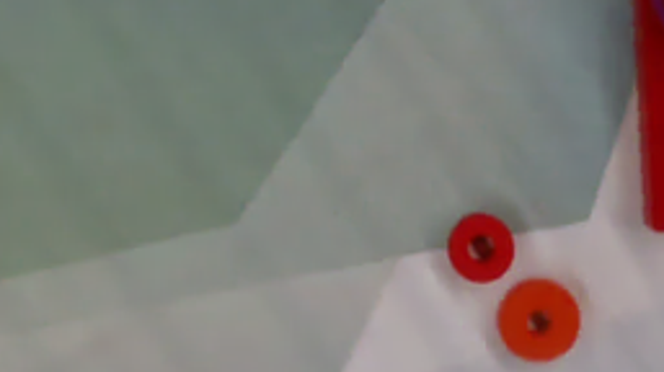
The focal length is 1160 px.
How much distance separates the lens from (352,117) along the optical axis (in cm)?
43.8

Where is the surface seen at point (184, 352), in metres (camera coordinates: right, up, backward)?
(-0.054, -0.062, -0.452)

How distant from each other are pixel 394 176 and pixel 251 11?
0.08 m

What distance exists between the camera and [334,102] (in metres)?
0.44

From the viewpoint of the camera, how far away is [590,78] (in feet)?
1.42

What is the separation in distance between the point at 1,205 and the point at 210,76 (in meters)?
0.09

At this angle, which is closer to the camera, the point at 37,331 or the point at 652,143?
the point at 652,143

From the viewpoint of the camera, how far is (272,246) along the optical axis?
0.45 meters

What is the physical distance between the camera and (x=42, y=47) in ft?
1.45

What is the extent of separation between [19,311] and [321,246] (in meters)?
0.11

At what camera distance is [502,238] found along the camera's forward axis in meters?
0.43

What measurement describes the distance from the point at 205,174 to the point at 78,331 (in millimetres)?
75

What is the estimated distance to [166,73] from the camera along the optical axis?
1.442 ft

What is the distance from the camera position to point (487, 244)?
1.445 ft

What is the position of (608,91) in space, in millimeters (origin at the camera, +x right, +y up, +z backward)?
(104, 35, -433)

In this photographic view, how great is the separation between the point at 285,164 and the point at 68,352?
4.18 inches

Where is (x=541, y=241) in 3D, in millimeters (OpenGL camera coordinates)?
(80, -22, -441)

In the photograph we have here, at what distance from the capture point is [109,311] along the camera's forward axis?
0.45 m

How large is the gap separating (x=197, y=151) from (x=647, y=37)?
17.2cm
